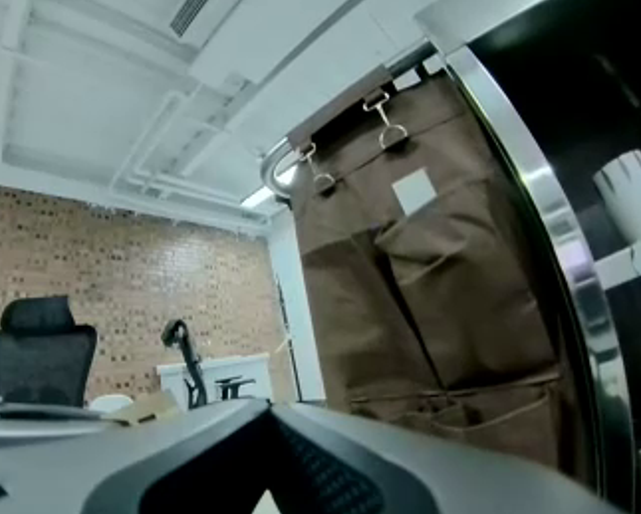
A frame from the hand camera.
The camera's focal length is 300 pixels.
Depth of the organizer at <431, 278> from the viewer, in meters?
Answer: 0.25 m.
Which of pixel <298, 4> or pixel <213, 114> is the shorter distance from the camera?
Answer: Pixel <298, 4>.
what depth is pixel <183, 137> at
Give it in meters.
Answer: 2.56 m.
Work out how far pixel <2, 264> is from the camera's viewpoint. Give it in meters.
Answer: 1.68 m.
